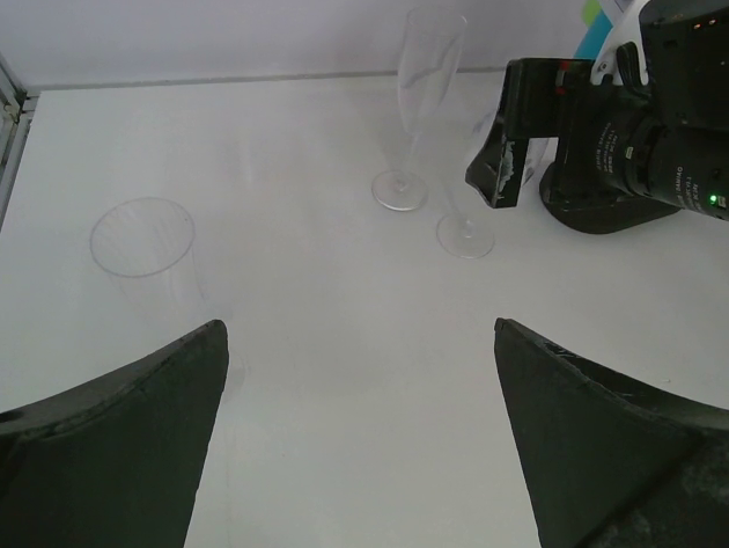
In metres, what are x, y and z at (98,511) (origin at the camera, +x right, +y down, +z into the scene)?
(-0.046, 0.041, 0.077)

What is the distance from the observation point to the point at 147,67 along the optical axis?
632 mm

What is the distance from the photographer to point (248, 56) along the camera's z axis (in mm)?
650

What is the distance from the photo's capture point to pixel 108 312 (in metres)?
0.44

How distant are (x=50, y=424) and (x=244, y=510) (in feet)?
1.09

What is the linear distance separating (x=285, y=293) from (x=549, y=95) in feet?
0.98

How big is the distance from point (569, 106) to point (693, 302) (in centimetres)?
35.1

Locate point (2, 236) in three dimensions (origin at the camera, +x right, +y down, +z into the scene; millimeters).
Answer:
(-382, -39, 473)

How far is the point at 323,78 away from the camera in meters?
0.68

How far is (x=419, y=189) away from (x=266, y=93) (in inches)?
10.65

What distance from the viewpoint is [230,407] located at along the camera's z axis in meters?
0.40

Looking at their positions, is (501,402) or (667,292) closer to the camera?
(501,402)

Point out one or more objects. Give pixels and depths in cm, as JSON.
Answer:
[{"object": "flute", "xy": [421, 102], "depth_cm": 42.9}]

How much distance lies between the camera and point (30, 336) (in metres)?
0.42

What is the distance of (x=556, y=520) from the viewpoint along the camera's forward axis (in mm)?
103

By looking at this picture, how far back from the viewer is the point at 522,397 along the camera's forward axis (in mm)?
124

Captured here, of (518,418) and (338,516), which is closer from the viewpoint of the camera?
(518,418)

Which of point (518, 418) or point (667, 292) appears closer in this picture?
point (518, 418)
